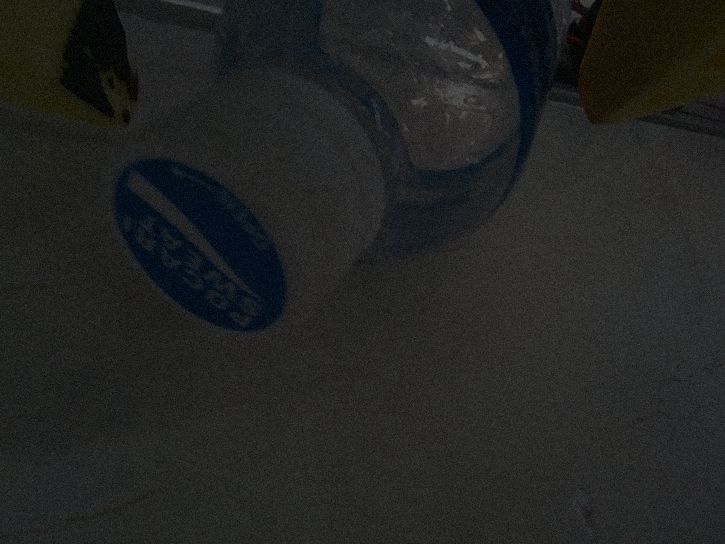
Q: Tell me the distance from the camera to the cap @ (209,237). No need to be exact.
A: 5 cm
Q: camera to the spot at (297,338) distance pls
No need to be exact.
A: 9 cm
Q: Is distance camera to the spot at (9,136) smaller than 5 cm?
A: No
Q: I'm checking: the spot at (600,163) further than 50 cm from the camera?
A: No
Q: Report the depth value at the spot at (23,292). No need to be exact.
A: 7 cm
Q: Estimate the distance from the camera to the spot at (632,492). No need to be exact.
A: 10 cm
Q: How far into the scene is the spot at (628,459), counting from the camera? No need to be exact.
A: 11 cm
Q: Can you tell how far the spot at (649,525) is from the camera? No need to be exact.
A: 10 cm
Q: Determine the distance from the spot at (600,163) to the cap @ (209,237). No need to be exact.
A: 22 cm
